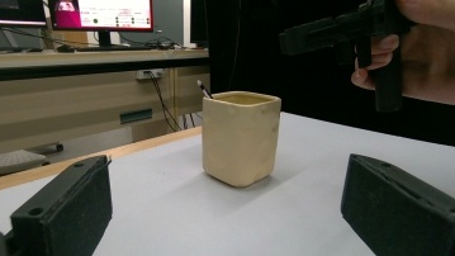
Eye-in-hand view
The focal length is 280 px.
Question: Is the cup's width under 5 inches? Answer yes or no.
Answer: yes

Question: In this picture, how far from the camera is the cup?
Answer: 12.3 inches

